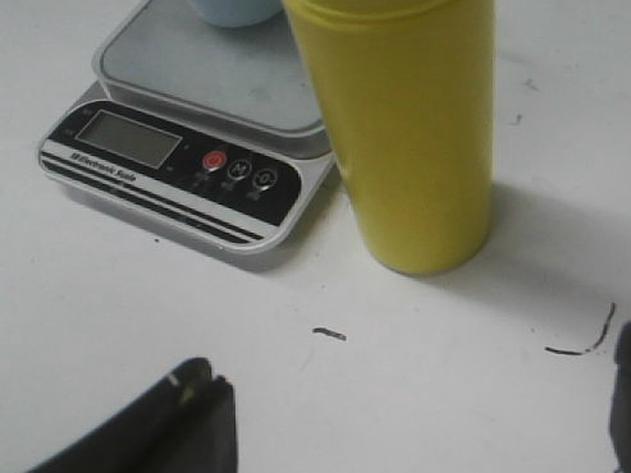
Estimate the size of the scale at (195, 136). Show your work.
Real span: about 12.2 cm
Opposite edges: (144, 223), (267, 21)
Span in the image = sqrt((267 - 144)^2 + (223 - 21)^2) = 237 px
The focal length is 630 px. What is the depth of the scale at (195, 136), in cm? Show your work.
Depth = focal length * real span / span in the image = 630 * 12.2 / 237 = 32.4 cm
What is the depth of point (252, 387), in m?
0.267
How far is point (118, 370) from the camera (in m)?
0.277
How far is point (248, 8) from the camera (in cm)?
31.6
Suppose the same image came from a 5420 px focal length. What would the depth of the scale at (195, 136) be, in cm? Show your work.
Depth = focal length * real span / span in the image = 5420 * 12.2 / 237 = 279.0 cm
